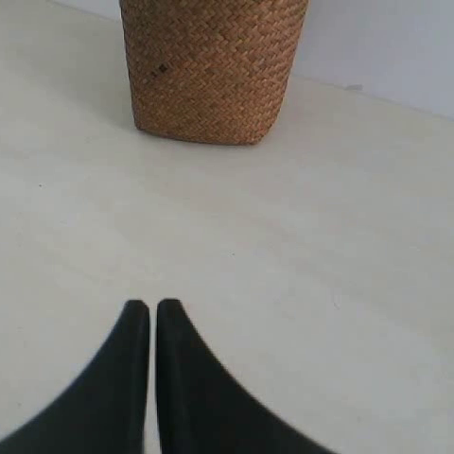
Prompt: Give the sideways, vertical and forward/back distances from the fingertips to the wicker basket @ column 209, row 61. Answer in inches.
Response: 2.3 in right, 1.7 in up, 16.3 in forward

